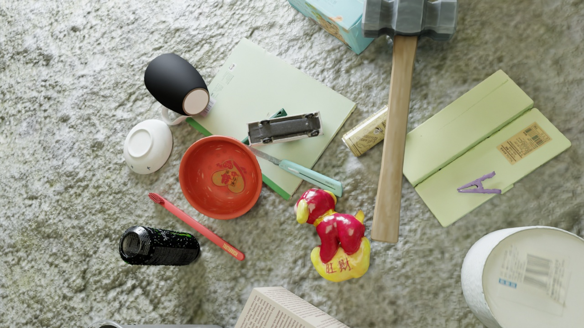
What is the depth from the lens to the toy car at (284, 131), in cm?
63.5
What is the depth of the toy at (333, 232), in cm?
57.0
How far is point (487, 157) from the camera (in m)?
0.539
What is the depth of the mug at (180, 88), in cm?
71.2
